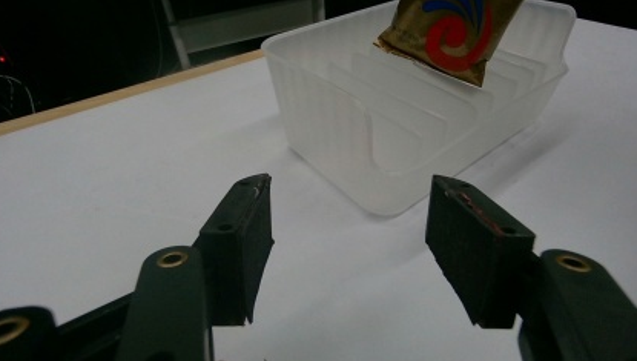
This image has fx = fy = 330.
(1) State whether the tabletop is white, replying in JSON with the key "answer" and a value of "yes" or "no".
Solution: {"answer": "yes"}
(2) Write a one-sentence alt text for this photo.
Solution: A dark two-fingered gripper faces a translucent plastic container on a white table, with a shiny gold packet at the container's top edge.
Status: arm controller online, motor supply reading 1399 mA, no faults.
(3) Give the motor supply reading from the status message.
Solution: 1399 mA
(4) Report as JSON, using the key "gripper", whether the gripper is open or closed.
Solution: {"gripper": "open"}
(5) Which is closest to the camera between the packet at 450,33 and the container at 353,128? Answer in JSON.
Solution: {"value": "container"}
